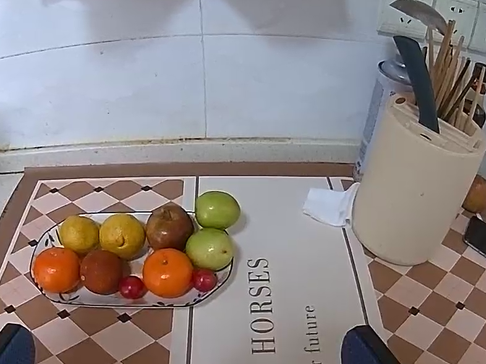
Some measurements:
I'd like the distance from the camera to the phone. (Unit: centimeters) about 50.0cm
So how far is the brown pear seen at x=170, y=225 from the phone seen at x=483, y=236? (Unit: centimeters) about 52.0cm
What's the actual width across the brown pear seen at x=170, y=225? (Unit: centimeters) about 5.8cm
